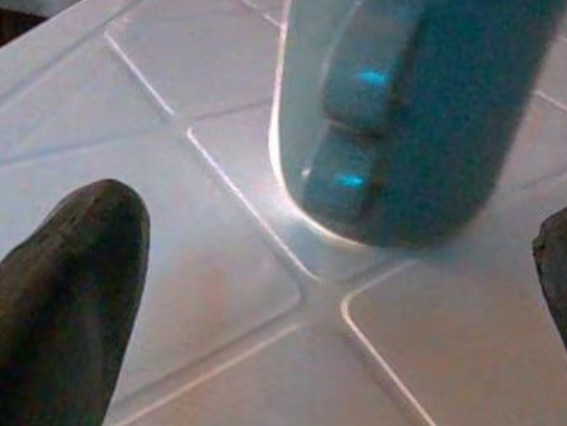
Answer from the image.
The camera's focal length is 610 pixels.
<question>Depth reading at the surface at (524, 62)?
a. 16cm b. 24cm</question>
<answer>a. 16cm</answer>
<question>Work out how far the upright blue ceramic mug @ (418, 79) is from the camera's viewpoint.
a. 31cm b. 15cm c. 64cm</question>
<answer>b. 15cm</answer>
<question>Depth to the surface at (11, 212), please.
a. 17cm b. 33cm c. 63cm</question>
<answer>a. 17cm</answer>
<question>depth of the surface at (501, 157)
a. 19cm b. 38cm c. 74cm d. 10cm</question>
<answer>a. 19cm</answer>
